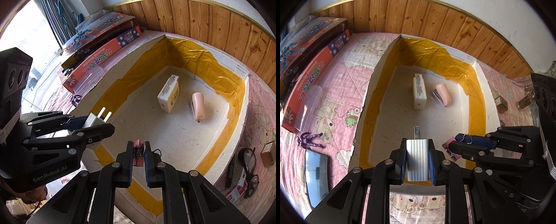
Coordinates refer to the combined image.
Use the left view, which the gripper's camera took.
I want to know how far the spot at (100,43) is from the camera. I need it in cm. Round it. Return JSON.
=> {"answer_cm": 40}
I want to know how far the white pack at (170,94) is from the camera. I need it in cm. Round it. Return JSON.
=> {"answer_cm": 20}
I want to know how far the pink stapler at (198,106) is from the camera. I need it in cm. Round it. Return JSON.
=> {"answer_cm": 20}
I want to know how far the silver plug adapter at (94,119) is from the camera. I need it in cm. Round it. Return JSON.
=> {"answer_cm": 12}
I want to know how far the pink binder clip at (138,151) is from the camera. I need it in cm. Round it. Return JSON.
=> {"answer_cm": 11}
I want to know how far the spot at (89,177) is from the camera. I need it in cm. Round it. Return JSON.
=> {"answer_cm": 6}
